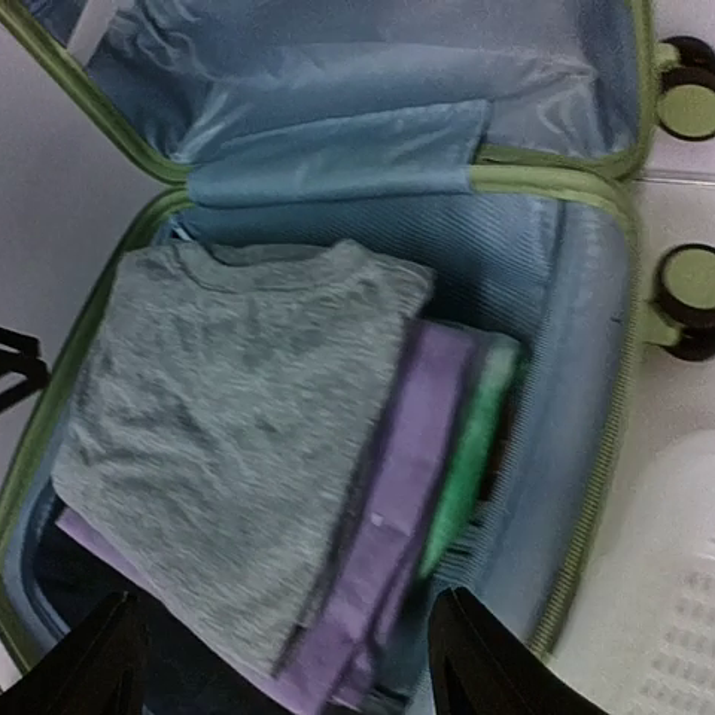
**Question:** To tow the suitcase wheel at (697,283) toward the nearer side edge of the picture, do you pull it left?
**Answer:** No.

**Question:** If I push the green cloth at (483,416) from its right side, will it move toward the centre or away from the centre of the photo?
**Answer:** Toward the centre.

**Question:** If the suitcase wheel were removed, would the number of items to the left of the gripper, from the camera's view, go down?
**Answer:** No.

